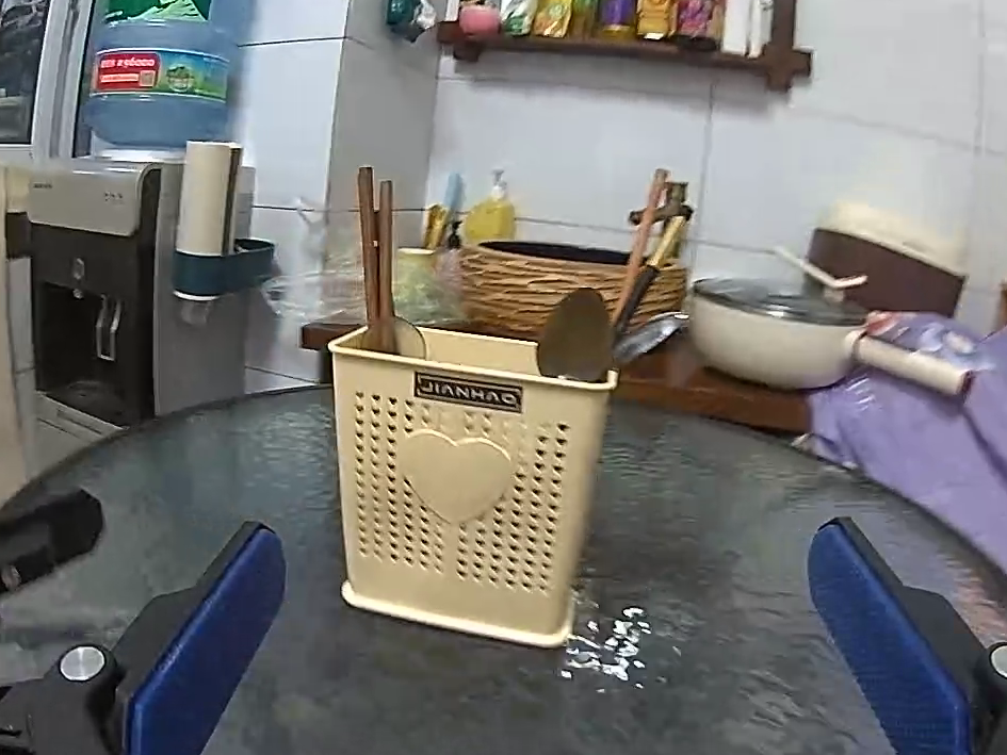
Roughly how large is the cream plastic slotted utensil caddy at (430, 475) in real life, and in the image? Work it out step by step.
Actual size: about 13.3 cm
Edges: (339, 459), (590, 504)
Size in the image = sqrt((590 - 339)^2 + (504 - 459)^2) = 255 px
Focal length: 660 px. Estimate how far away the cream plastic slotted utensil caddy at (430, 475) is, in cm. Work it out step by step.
Depth = focal length * actual size / size in the image = 660 * 13.3 / 255 = 34.4 cm
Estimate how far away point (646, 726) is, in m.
0.279
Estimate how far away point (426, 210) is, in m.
1.444
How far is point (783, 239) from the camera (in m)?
1.277
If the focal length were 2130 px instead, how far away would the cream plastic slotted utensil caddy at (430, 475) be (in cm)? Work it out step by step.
Depth = focal length * actual size / size in the image = 2130 * 13.3 / 255 = 111.1 cm
